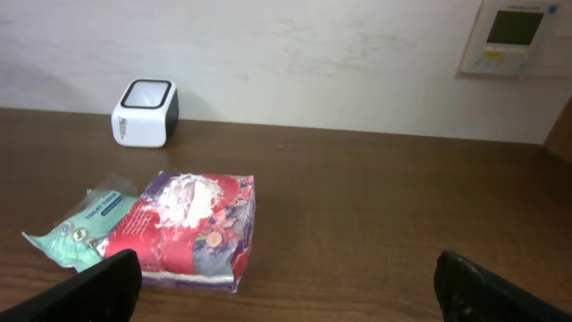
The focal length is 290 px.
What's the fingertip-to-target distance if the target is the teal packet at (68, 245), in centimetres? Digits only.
25.8
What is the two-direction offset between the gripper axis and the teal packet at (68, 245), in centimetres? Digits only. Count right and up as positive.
[-19.5, -10.7]
